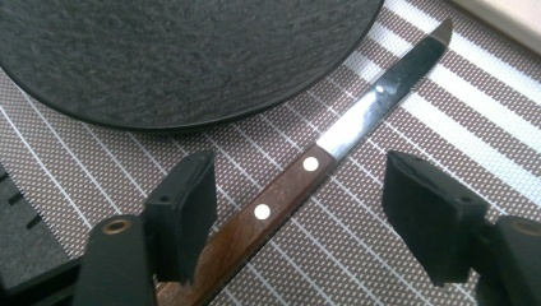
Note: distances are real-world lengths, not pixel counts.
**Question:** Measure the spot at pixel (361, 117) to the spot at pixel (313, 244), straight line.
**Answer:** Roughly 6.3 cm.

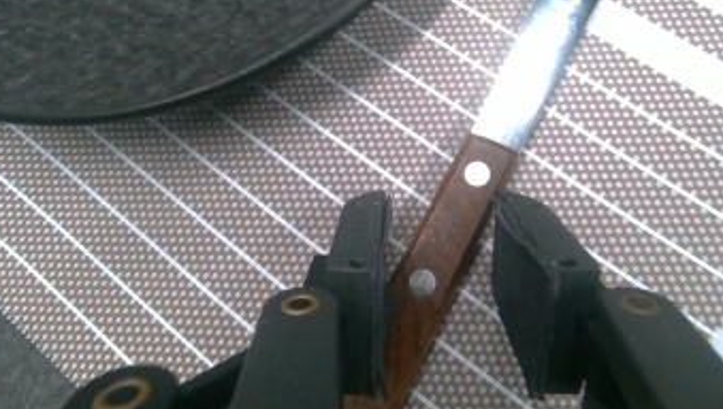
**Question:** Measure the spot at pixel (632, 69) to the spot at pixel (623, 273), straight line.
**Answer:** Roughly 5.3 cm.

